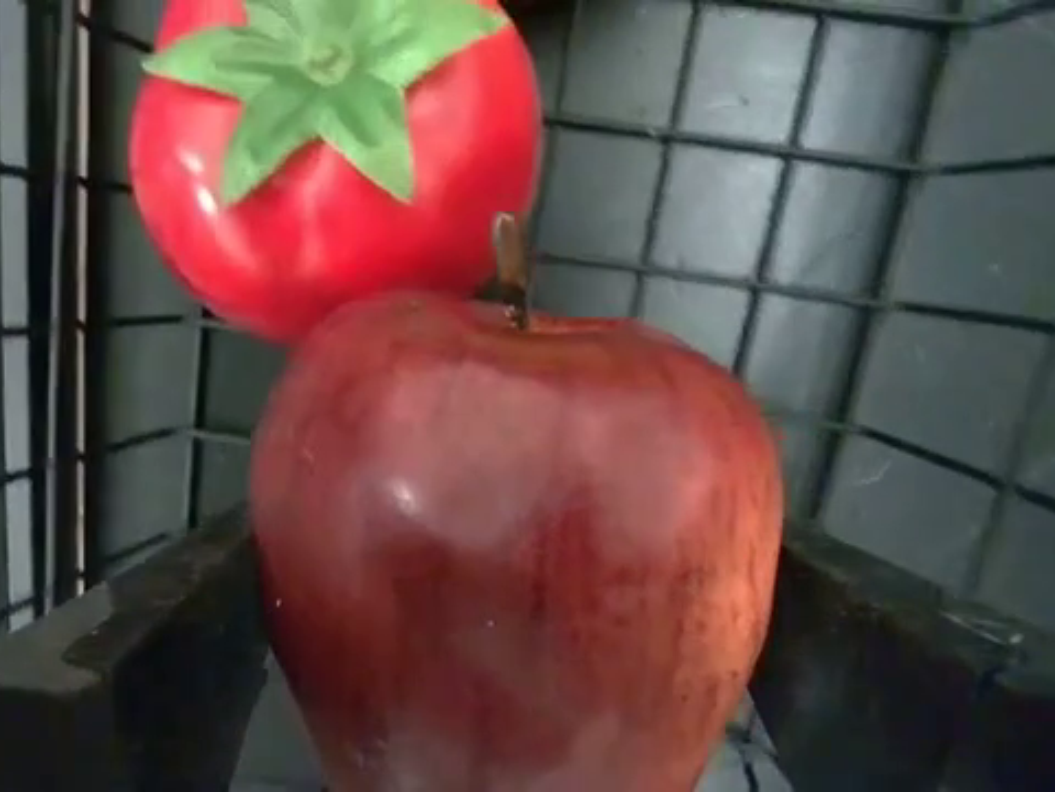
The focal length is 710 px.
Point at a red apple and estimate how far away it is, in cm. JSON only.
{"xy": [515, 553], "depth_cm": 6.6}
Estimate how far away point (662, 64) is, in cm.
15.2
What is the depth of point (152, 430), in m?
0.182
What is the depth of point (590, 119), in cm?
15.5
